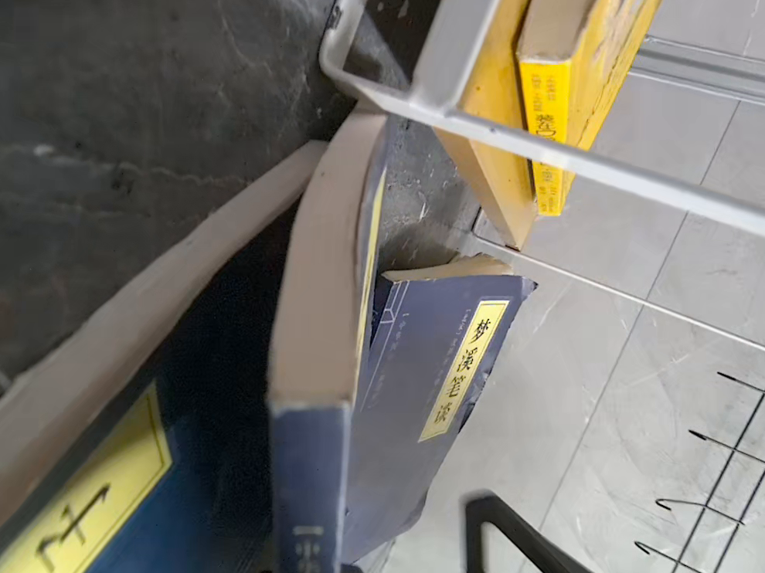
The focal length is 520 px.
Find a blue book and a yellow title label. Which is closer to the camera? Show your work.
Blue book: at (442, 310), depth ≈ 25.5 cm
Yellow title label: at (488, 310), depth ≈ 28.9 cm
Comparison: 25.5 < 28.9
Answer: blue book
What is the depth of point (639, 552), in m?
0.69
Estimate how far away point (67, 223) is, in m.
0.09
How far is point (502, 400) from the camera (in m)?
0.78
